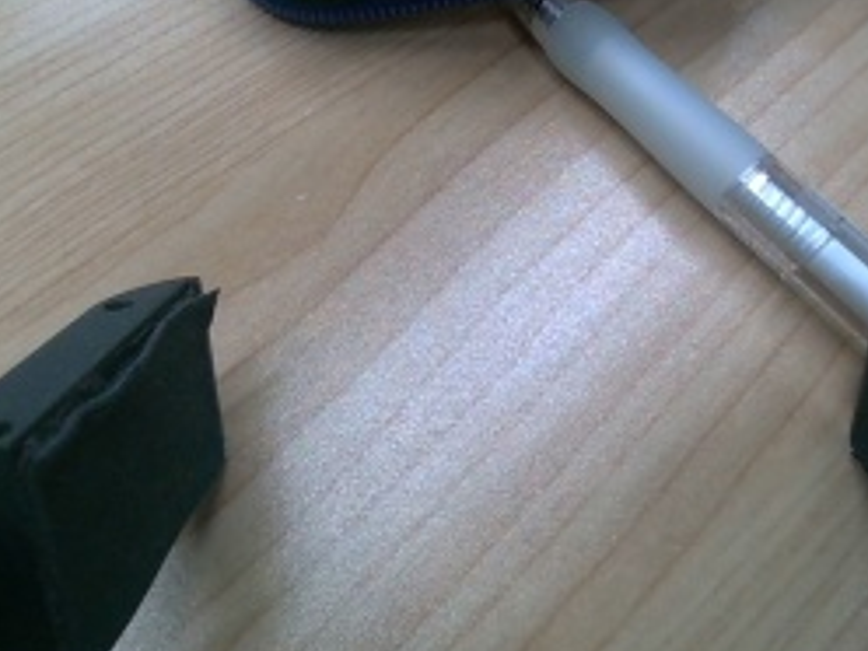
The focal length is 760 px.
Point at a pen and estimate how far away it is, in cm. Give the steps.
Pixel: (701, 141)
Endpoints: (679, 183), (734, 119)
Size in the image = sqrt((734 - 679)^2 + (183 - 119)^2) = 84 px
True size ≈ 1.2 cm
Depth = focal length * true size / size in the image = 760 * 1.2 / 84 = 10.9 cm
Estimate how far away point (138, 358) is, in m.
0.074
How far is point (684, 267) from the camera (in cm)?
11.1
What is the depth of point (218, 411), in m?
0.095
